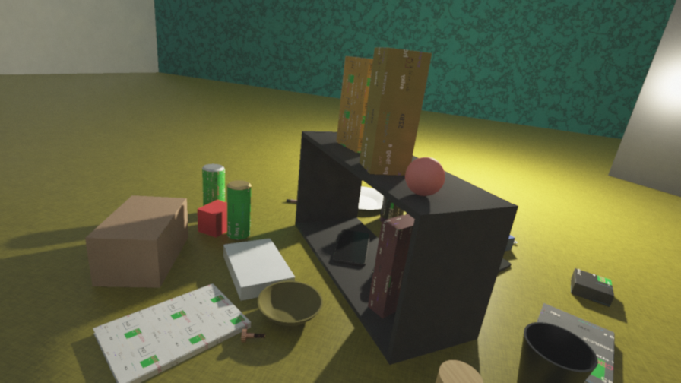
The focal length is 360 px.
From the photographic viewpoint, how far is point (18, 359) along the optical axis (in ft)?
1.593

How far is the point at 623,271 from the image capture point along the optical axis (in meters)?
0.912

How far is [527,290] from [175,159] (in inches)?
48.09

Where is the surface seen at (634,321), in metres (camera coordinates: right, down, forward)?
(0.586, 0.260, 0.719)

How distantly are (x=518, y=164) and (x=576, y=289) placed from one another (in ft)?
4.103

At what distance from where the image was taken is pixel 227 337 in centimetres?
56.0

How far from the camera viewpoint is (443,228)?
1.595 ft

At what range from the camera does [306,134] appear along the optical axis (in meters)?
0.840

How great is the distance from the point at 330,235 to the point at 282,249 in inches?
5.08

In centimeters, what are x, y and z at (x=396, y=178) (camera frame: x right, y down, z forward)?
(9.3, -2.2, 59.7)

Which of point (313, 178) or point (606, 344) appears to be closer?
point (606, 344)

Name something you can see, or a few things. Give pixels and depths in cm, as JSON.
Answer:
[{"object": "ball", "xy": [425, 176], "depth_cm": 49.7}, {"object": "can", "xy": [213, 183], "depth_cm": 89.8}, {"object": "block", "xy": [213, 218], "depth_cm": 83.1}]

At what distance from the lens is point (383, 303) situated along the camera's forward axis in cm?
62.1

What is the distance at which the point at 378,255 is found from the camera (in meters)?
0.612

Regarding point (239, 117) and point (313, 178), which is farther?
point (239, 117)

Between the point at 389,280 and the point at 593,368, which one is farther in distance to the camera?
the point at 389,280

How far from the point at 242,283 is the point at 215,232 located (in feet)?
0.774

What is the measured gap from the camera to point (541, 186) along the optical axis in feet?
5.106
